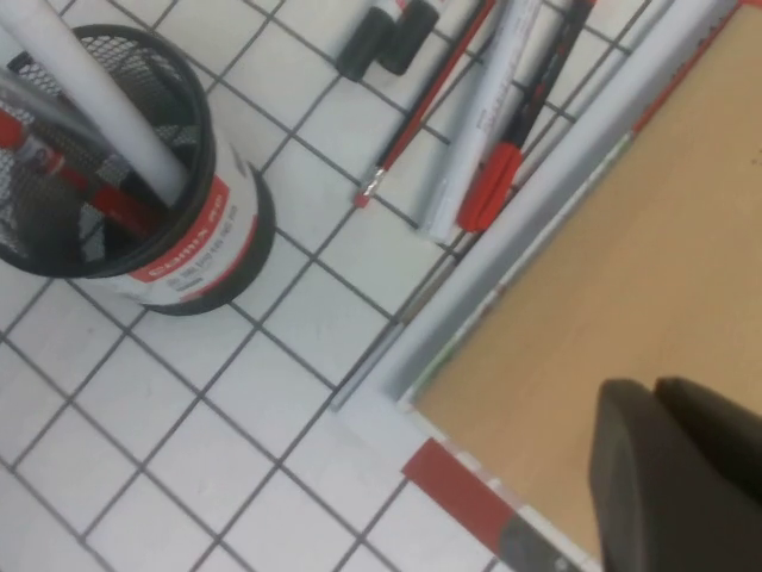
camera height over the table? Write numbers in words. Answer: Thirty-one centimetres
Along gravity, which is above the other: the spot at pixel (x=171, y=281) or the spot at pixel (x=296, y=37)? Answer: The spot at pixel (x=171, y=281)
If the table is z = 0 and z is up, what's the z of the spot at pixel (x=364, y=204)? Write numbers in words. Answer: Zero centimetres
